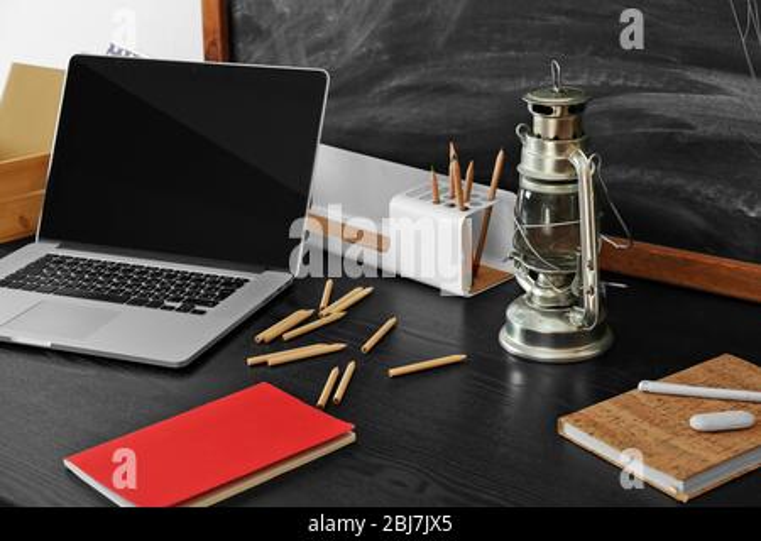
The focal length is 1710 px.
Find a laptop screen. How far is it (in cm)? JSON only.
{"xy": [183, 158], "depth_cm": 200.2}
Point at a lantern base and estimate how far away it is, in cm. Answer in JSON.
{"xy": [552, 335], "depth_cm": 172.7}
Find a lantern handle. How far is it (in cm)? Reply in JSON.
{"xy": [587, 242], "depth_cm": 168.6}
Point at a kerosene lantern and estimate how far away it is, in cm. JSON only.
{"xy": [557, 234], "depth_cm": 175.0}
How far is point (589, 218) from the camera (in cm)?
167.6
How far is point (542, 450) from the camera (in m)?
1.57
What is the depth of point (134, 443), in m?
1.58
